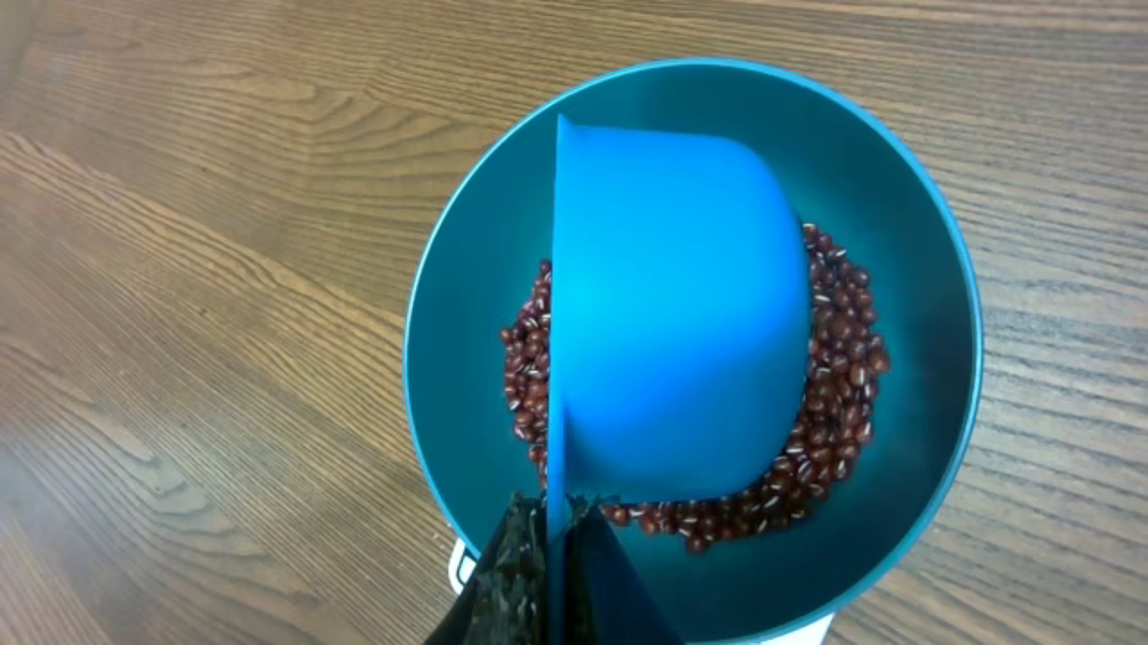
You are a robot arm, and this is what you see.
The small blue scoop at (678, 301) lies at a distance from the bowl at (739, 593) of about 11.1 centimetres.
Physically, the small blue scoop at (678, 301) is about 7.1 centimetres in length.
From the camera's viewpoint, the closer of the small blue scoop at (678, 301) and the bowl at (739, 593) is the small blue scoop.
